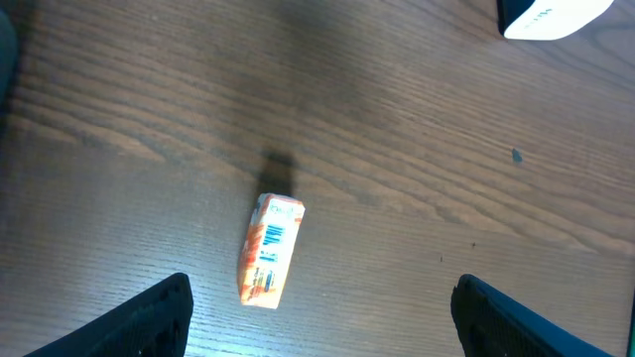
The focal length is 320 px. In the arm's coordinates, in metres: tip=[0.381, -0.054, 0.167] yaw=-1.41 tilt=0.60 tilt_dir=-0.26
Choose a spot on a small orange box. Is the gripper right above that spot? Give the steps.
Small orange box: pixel (279, 212)
Going straight down, the gripper lands at: (267, 243)
Gap right in the image ≈ 0.007 m
Gap up in the image ≈ 0.020 m
Image right, in the arm's axes = (cos(yaw), sin(yaw)) = (cos(-1.41), sin(-1.41)) = (0.160, -0.987)
Image up, in the arm's axes = (-sin(yaw), cos(yaw)) = (0.987, 0.160)
Move = gap right × image right + gap up × image up = 0.007 × (0.160, -0.987) + 0.020 × (0.987, 0.160) = (0.021, -0.004) m
Target = tip + move = (0.381, -0.054) + (0.021, -0.004) = (0.402, -0.058) m
Length of the move = √(0.021² + (-0.004)²) = 0.021 m
Lined up (within 0.02 m)? 0.021 ≥ 0.02, so no
